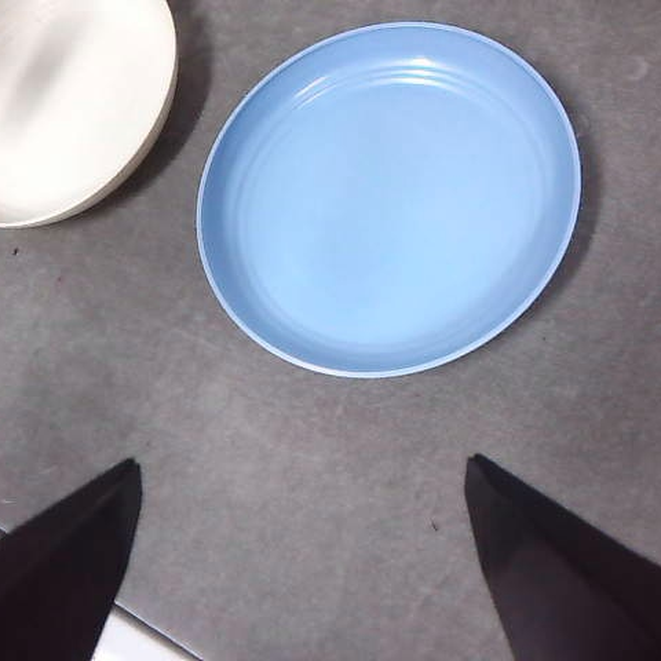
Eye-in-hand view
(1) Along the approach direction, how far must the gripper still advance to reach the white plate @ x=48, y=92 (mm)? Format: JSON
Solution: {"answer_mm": 363}
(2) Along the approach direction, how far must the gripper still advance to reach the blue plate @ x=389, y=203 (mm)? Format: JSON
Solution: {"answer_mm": 242}
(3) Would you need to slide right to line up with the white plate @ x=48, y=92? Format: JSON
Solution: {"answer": false}
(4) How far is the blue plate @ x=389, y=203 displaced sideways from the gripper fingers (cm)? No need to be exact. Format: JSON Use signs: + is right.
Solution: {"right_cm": 5}
